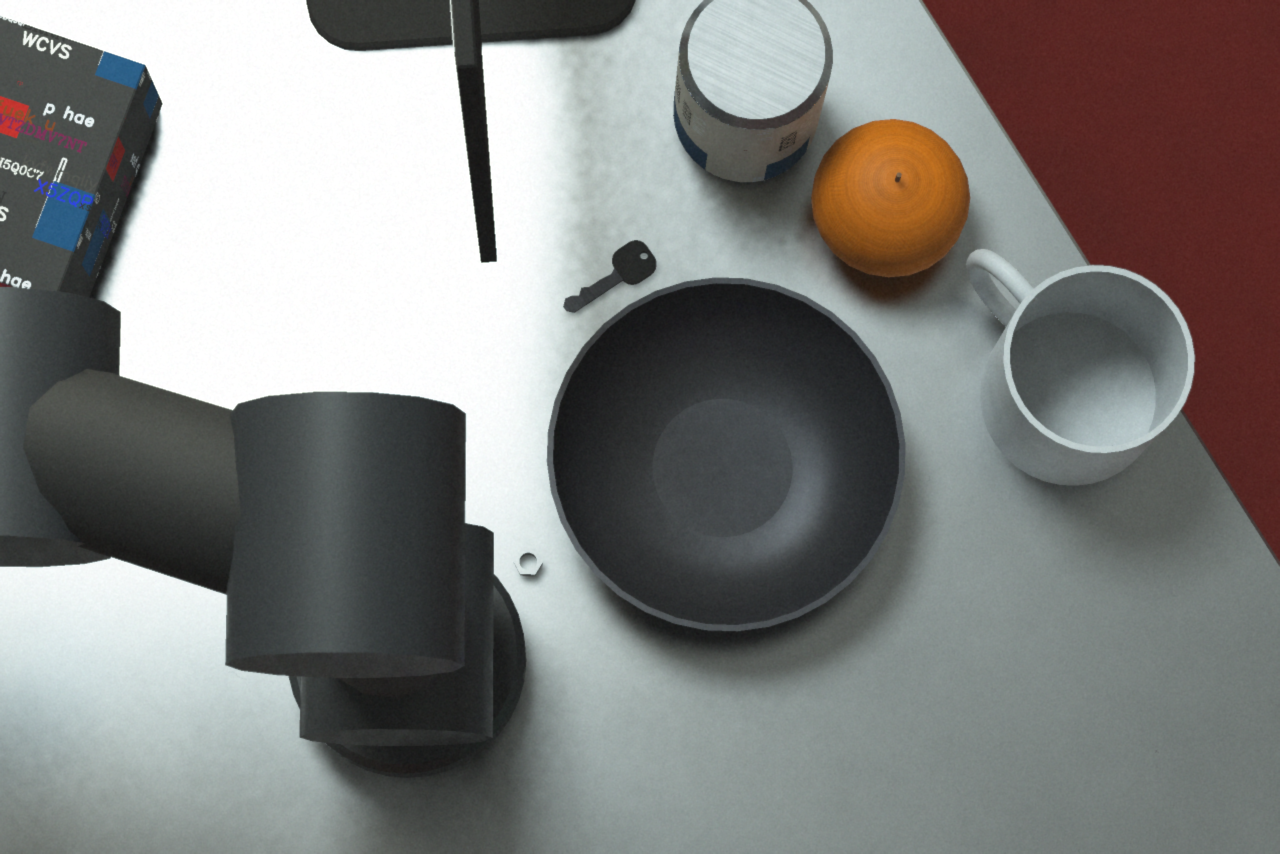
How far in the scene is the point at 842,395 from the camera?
1691mm

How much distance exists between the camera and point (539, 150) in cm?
172.9

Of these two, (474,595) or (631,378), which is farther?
(631,378)

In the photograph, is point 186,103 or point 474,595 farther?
point 186,103

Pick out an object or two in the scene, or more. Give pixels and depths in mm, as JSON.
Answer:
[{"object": "nut", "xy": [521, 555], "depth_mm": 1685}, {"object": "mug", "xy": [1080, 368], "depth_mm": 1710}]

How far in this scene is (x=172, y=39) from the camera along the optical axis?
5.695 feet

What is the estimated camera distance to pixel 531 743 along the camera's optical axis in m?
1.675

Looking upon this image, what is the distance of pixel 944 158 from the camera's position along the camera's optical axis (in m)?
1.667

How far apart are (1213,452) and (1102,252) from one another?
170mm

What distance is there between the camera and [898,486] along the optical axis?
5.421 feet

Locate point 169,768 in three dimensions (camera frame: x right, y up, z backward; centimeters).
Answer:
(-23.1, -16.8, -167.0)

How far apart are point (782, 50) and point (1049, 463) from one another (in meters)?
0.240

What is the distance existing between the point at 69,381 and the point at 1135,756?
62.7 centimetres

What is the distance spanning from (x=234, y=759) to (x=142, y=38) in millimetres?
372

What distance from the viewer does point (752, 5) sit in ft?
5.348

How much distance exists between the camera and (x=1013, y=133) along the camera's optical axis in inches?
99.92

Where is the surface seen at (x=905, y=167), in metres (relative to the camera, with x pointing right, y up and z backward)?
(0.129, 0.127, -1.656)
